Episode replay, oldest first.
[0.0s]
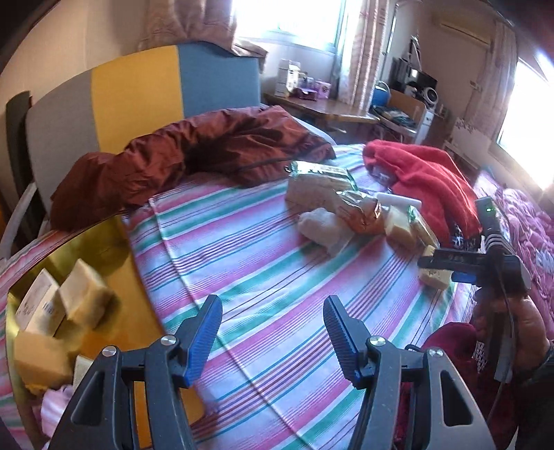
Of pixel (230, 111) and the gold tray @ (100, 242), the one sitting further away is pixel (230, 111).
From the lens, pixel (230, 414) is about 15 cm away.
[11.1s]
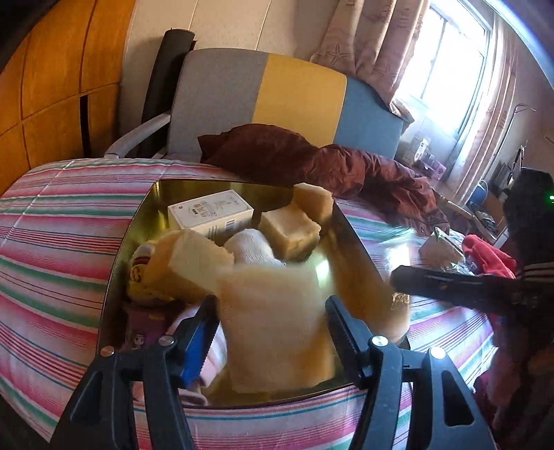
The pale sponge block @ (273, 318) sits 10 cm from the camera.
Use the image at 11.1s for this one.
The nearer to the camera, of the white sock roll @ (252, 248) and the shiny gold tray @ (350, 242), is the white sock roll.
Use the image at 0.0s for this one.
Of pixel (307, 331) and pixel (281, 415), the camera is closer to pixel (281, 415).
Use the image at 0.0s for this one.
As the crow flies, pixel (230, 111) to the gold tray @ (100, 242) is 35 cm.
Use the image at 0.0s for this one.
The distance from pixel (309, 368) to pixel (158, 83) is 96 cm.
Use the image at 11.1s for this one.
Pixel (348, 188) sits 43 cm from the camera.
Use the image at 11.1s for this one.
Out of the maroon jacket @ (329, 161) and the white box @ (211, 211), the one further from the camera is the maroon jacket.
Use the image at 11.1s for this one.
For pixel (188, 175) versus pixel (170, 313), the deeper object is pixel (188, 175).
